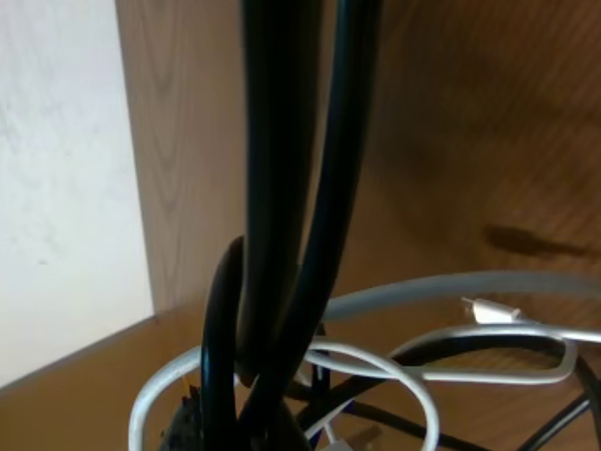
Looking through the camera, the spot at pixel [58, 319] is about 92.7 cm away.
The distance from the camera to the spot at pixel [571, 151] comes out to 19.2 cm.
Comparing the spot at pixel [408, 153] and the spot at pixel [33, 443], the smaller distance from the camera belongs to the spot at pixel [408, 153].
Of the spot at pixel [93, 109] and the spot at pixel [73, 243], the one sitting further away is the spot at pixel [73, 243].
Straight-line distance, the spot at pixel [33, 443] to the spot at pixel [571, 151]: 104.8 cm.
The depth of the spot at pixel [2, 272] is 74.2 cm.
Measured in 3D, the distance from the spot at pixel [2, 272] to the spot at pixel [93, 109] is 30.6 cm.
